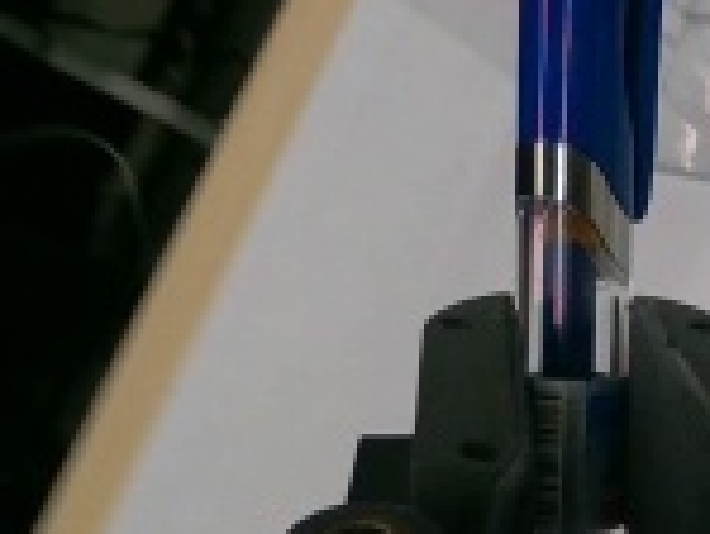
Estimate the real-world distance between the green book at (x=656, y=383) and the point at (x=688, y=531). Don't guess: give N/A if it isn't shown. N/A
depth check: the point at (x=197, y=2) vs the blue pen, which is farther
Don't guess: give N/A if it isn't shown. The point at (x=197, y=2).
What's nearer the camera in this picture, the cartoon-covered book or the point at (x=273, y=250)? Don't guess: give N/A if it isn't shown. N/A
